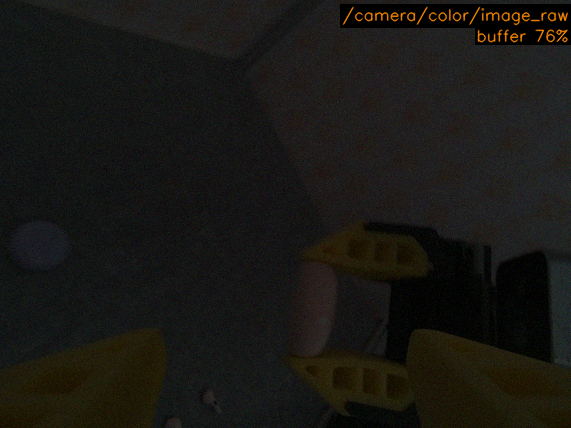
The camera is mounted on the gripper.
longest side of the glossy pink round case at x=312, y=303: 45 millimeters
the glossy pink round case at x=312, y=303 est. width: 22 millimeters
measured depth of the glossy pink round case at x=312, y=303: 161 millimeters
